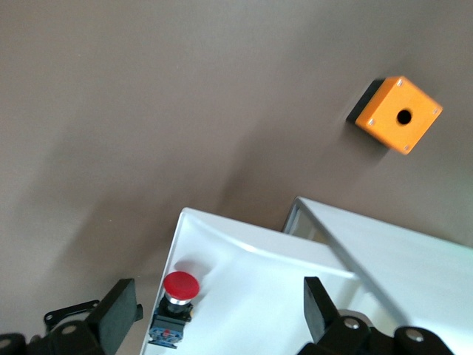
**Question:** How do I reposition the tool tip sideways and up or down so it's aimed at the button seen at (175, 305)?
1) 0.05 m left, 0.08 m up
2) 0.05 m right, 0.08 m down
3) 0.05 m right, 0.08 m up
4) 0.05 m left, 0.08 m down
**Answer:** 4

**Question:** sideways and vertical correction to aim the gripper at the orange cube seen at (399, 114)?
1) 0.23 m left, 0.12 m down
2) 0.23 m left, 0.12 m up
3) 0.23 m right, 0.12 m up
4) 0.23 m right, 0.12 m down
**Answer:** 3

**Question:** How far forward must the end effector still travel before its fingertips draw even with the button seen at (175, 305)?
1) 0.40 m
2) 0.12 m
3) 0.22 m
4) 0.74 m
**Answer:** 2

